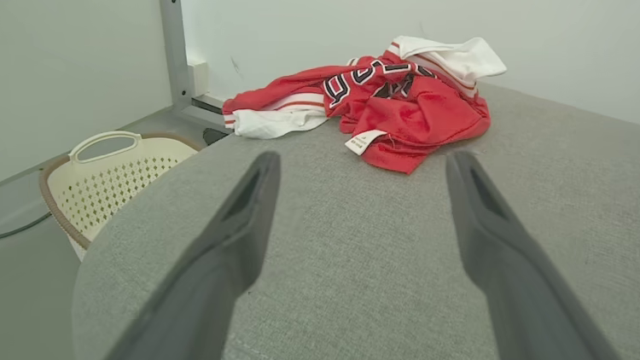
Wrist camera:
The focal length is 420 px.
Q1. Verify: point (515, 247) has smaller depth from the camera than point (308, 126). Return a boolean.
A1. True

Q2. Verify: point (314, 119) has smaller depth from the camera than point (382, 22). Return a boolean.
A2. True

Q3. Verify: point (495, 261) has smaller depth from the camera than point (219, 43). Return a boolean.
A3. True

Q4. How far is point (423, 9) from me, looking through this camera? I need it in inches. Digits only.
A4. 28.9

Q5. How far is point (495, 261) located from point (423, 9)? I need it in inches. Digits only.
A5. 29.7

